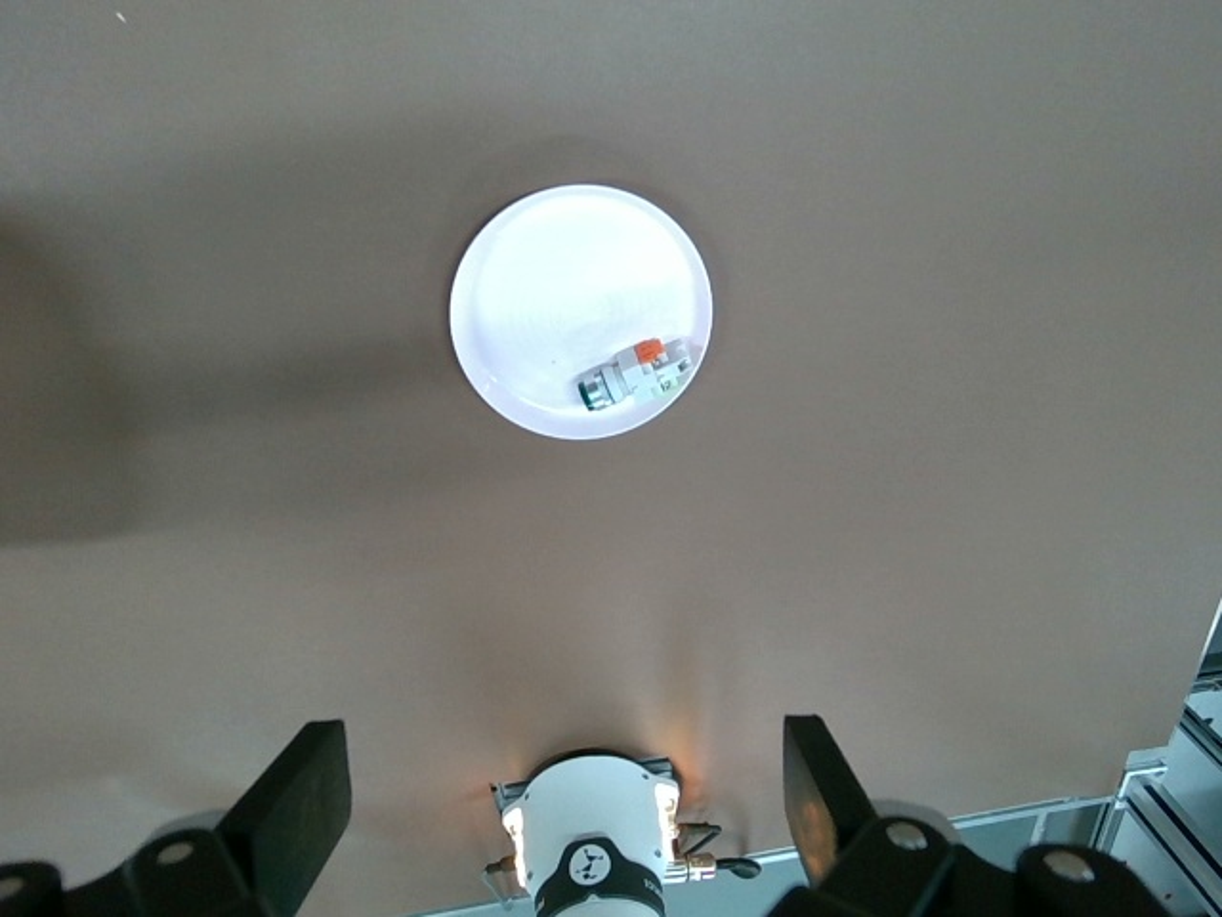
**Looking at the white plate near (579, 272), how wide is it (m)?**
0.184 m

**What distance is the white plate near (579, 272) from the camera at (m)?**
0.517 m

